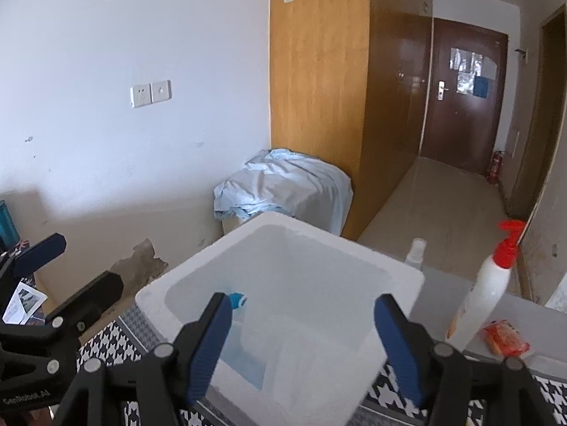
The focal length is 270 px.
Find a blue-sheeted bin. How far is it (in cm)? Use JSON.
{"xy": [285, 189], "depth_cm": 123.1}
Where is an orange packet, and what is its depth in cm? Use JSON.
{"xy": [503, 339], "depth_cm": 28.0}
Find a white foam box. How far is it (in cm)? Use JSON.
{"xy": [199, 276], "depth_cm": 21.4}
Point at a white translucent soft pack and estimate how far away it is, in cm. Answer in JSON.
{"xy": [307, 354], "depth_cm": 29.5}
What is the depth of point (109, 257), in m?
0.908
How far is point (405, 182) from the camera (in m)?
2.593
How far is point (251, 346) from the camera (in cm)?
30.2
